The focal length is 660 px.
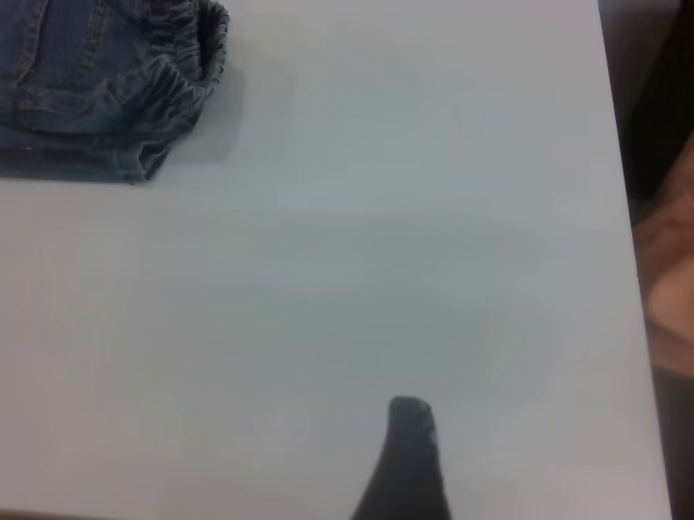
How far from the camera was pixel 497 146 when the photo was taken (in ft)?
1.679

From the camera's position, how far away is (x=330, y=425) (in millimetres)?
407

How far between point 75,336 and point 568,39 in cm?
46.2

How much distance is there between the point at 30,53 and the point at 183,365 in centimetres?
27.7

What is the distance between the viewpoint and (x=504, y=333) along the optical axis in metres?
0.440

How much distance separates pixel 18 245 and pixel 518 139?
37.3 centimetres

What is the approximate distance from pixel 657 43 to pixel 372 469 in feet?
1.987

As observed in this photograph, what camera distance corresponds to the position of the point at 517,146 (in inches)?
20.18

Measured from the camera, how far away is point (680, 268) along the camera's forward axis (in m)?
0.590

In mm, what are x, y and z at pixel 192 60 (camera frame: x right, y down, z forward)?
(-104, -145, 465)

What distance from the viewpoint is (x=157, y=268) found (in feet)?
1.482

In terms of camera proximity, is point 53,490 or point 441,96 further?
point 441,96

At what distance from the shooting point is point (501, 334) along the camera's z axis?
43.9 centimetres

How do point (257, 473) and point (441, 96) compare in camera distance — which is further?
point (441, 96)

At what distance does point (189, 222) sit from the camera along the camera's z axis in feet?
1.540

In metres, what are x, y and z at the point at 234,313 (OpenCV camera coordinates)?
(-0.071, 0.032, 0.438)

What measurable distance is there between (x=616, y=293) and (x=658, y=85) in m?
0.394

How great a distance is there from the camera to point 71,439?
1.302ft

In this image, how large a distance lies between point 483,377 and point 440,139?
192 mm

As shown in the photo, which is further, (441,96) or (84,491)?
(441,96)

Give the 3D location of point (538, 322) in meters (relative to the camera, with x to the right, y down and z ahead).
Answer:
(0.132, 0.038, 0.444)
